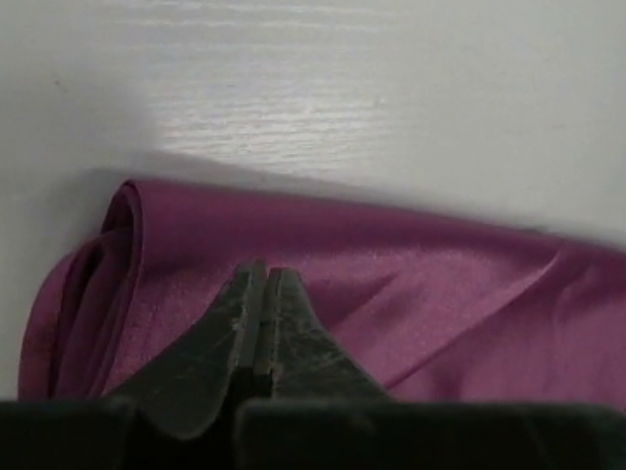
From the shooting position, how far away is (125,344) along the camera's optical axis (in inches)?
6.10

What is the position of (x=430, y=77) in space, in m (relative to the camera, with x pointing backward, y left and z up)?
(-0.207, -0.036, 0.049)

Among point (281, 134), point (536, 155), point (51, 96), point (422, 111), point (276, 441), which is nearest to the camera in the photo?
point (276, 441)

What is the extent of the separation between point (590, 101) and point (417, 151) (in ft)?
0.25

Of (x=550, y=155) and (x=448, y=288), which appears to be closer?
(x=448, y=288)

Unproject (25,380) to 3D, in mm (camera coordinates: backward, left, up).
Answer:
(-181, 77, -39)

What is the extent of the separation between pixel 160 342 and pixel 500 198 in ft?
0.46

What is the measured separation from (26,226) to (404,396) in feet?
0.45

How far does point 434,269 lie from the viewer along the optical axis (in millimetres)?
219

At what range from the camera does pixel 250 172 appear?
0.628ft

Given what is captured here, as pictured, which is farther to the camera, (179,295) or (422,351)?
(422,351)

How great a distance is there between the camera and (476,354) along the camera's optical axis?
25.0 centimetres

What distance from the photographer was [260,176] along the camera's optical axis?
0.19 meters

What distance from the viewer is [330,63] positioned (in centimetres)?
18.8

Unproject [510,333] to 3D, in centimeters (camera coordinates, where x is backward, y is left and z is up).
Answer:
(-25.5, -7.3, -3.6)

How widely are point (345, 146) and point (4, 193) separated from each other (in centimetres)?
9.6

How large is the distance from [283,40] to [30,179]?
0.07 meters

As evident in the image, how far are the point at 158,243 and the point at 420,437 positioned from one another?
131 millimetres

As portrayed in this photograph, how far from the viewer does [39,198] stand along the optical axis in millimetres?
165

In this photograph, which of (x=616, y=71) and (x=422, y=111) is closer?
(x=422, y=111)

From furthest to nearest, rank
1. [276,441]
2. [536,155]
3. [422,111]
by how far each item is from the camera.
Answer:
[536,155]
[422,111]
[276,441]

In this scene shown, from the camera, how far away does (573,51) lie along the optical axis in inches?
9.12

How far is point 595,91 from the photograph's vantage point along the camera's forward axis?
24.6cm
